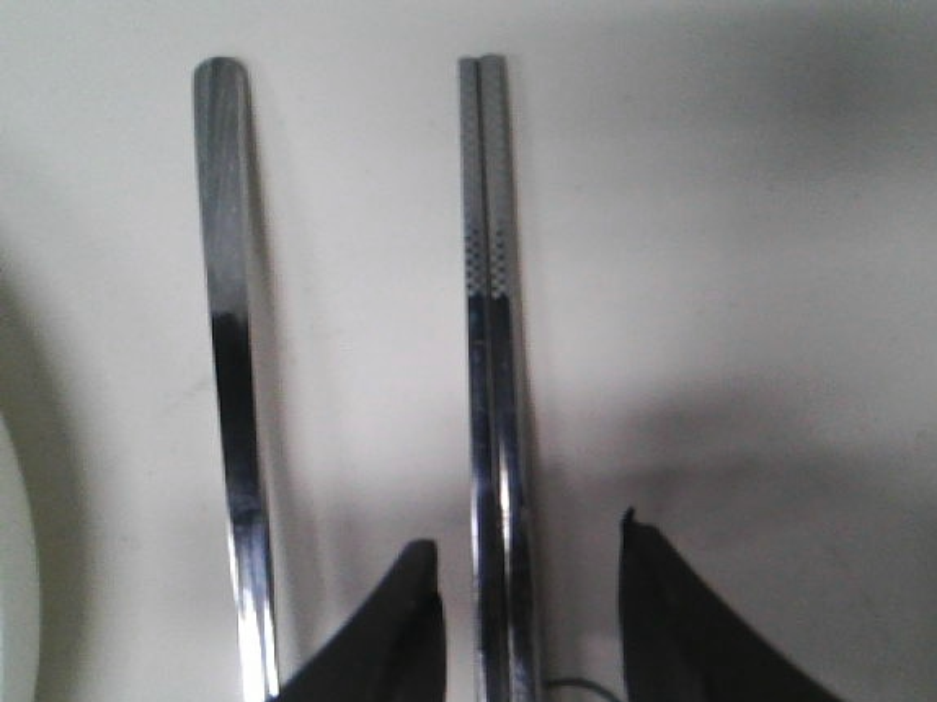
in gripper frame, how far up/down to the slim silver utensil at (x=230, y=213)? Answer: 4.7 centimeters up
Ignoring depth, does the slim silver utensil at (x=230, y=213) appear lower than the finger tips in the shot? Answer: no
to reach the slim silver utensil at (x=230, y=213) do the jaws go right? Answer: no
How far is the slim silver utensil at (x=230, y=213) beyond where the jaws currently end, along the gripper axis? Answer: 4.7 centimeters
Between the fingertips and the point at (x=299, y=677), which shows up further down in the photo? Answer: the point at (x=299, y=677)
